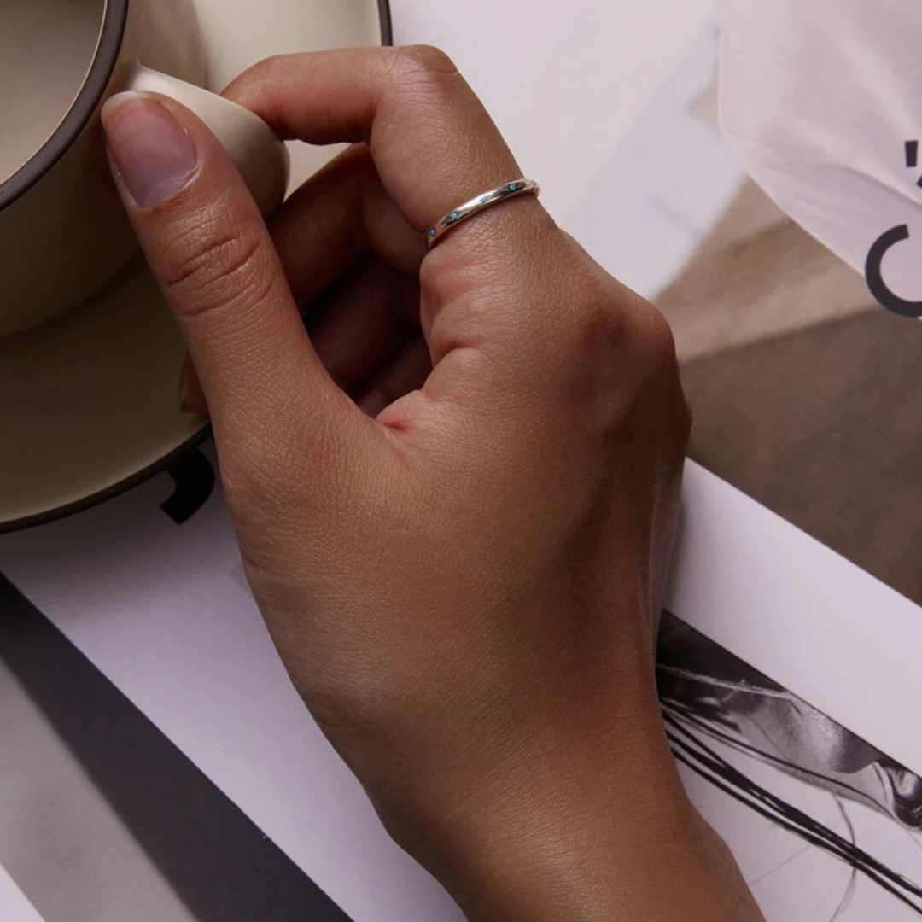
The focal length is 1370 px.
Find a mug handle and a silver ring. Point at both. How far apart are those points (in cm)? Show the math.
Mug handle: pixel (231, 133), depth ≈ 19.8 cm
Silver ring: pixel (480, 207), depth ≈ 21.0 cm
Gap in the image plane ≈ 3.7 cm
Depth gap = 21.0 − 19.8 = 1.2 cm
Distance = √(gap in the image plane² + depth gap²) = √(3.7² + 1.2²) = 3.9 cm
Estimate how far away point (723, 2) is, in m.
0.261
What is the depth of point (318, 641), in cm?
20.4
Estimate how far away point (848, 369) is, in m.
0.254
